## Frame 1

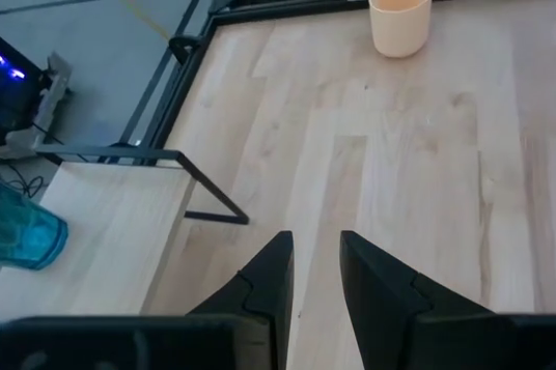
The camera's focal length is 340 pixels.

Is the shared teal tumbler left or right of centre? left
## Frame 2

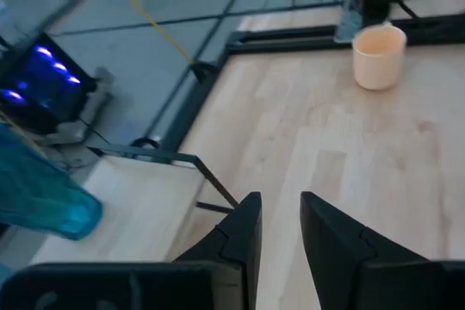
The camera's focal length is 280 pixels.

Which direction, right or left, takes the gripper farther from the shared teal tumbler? right
